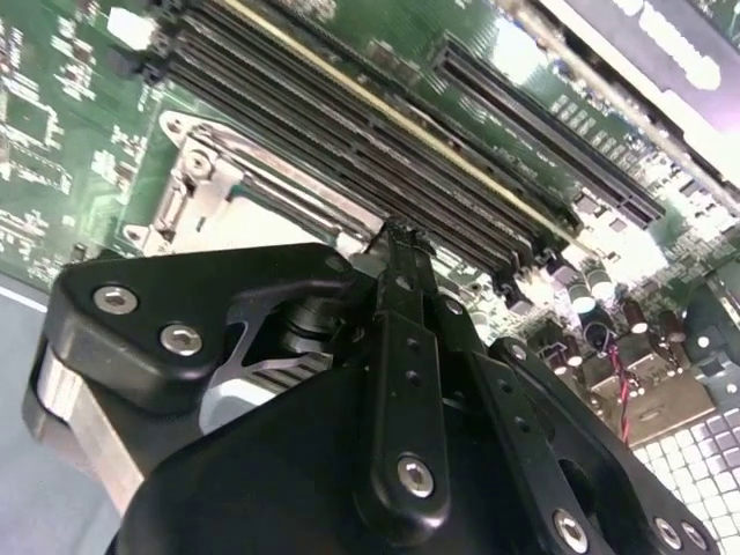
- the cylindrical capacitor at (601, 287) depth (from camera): 168mm
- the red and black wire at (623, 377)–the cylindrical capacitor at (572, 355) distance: 22mm
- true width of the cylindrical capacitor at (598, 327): 13mm
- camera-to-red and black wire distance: 172mm
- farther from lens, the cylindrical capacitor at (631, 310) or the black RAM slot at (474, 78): the cylindrical capacitor
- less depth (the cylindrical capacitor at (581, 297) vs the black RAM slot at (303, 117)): the black RAM slot
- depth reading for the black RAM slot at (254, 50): 132mm
